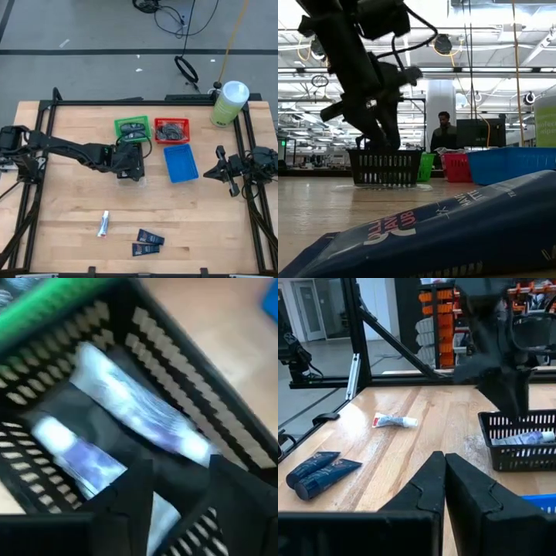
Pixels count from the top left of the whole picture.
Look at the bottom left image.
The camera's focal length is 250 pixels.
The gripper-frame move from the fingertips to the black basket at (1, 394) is 4in to the left, 1in up and 1in forward.
